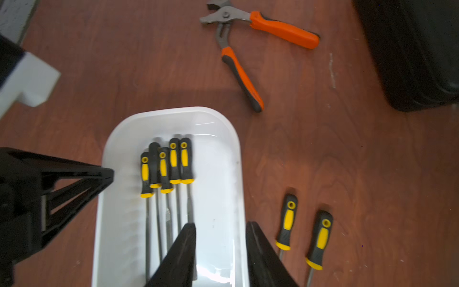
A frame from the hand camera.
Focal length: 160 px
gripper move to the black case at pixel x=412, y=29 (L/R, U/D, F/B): Right by 20 cm; up by 11 cm; forward by 14 cm
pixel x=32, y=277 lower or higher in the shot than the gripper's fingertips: Lower
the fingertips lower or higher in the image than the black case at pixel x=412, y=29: Lower
